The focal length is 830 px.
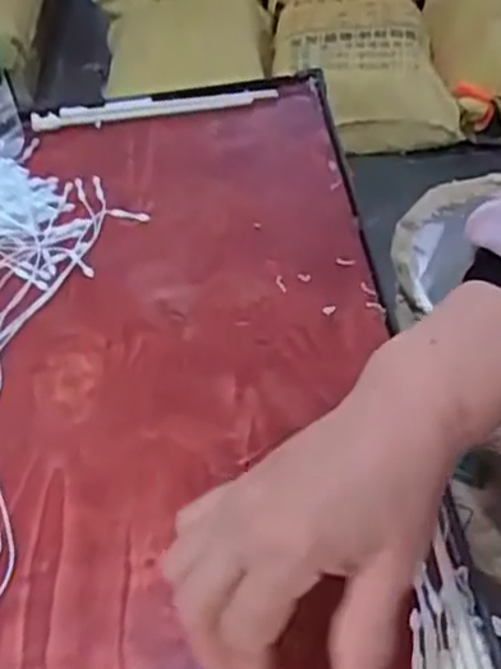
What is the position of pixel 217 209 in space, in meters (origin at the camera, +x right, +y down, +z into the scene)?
(-0.024, -0.093, 0.627)

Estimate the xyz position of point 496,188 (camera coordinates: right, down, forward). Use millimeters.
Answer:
(226, -133, 759)

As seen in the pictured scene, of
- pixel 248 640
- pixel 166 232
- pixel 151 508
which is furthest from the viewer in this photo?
pixel 166 232

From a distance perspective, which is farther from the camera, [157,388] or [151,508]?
[157,388]

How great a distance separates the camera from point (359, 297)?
537mm

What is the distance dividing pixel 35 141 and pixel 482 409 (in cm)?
54.2

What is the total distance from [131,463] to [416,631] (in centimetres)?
18.1

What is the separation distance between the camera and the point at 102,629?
15.31 inches

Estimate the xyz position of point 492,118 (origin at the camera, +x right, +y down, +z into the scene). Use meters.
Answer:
(0.539, -0.479, 1.850)

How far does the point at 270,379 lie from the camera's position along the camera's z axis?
497 mm

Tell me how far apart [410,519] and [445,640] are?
7.8cm

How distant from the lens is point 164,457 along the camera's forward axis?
0.460 metres

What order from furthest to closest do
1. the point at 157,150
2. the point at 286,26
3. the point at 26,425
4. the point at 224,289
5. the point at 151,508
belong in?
the point at 286,26 > the point at 157,150 > the point at 224,289 > the point at 26,425 > the point at 151,508

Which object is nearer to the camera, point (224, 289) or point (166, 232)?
point (224, 289)

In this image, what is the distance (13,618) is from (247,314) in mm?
237

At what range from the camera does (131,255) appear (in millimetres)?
606

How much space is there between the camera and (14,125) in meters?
0.747

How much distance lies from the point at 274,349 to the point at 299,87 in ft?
1.118

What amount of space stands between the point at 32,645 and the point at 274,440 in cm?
16.5

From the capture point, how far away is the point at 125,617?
0.392 meters

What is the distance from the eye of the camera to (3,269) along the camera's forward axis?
0.601m

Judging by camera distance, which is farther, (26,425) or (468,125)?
(468,125)

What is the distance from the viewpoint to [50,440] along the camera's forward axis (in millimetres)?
480
